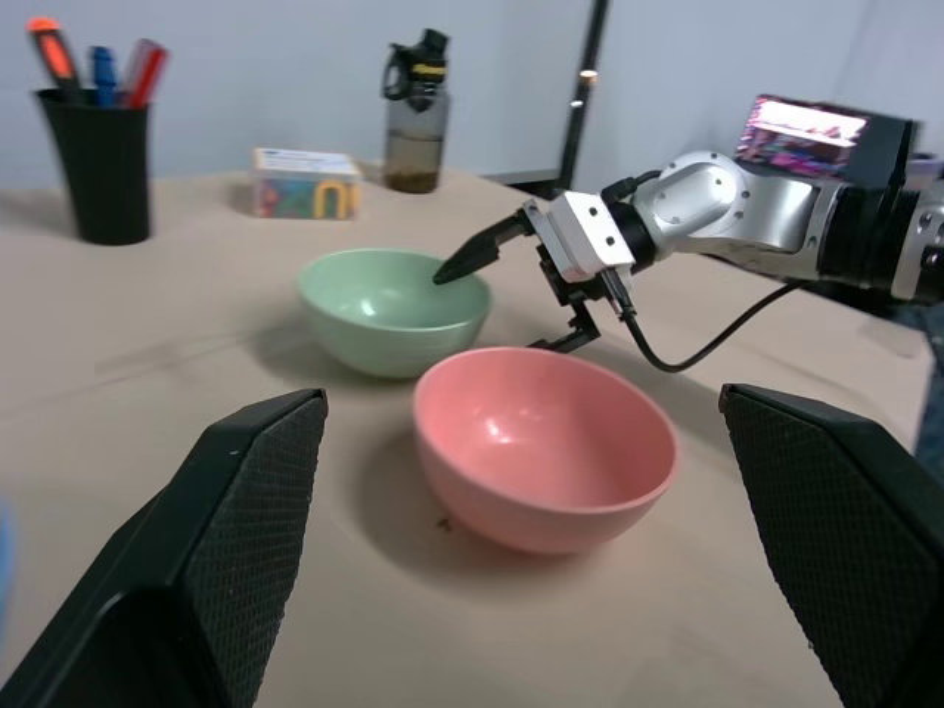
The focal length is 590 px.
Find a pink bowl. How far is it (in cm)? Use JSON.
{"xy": [546, 450], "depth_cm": 34.9}
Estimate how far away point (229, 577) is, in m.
0.064
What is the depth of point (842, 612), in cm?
7.0
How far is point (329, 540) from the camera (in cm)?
27.7
